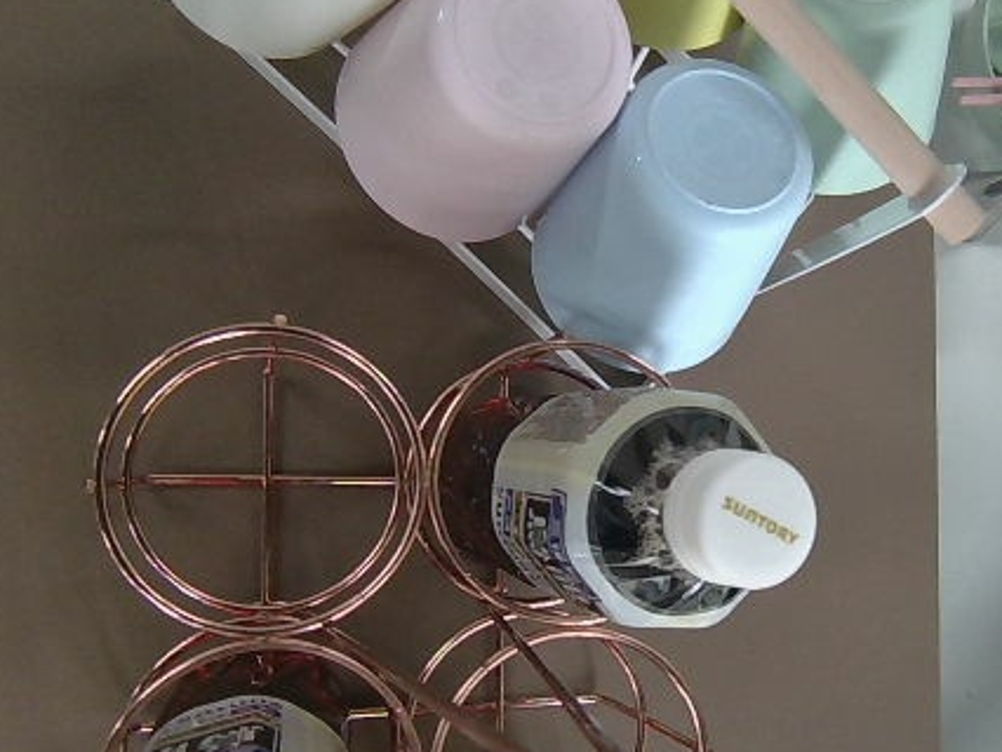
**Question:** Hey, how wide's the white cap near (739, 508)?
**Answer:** 3.3cm.

